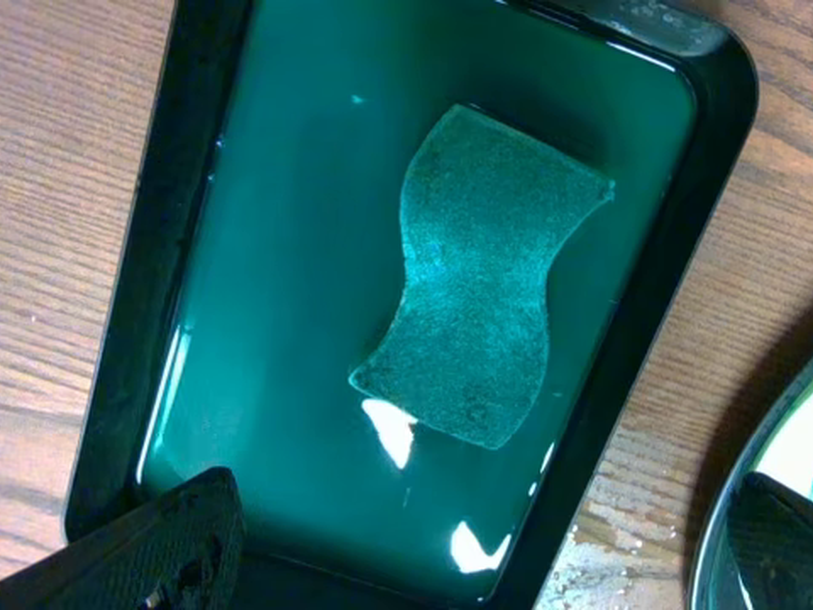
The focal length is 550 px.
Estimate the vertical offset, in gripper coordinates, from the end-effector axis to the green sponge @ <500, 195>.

It's 0.8 in up.

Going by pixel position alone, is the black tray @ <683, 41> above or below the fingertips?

The black tray @ <683, 41> appears above the fingertips in the picture.

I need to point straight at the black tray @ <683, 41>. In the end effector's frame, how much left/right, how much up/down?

It's 2.7 in right and 2.8 in up.

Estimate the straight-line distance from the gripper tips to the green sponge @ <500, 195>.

It's 5.0 in.

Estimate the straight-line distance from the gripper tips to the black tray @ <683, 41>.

It's 6.8 in.

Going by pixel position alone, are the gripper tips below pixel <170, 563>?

No.

